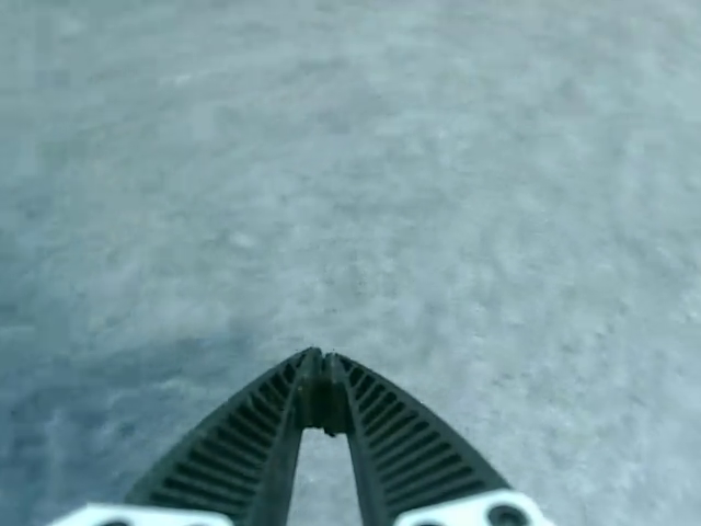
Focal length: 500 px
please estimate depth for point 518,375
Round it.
About 0.17 m from the camera.
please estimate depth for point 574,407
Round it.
About 0.17 m from the camera.
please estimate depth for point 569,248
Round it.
About 0.18 m from the camera.
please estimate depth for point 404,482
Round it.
About 0.08 m from the camera.
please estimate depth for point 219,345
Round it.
About 0.15 m from the camera.
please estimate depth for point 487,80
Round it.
About 0.20 m from the camera.
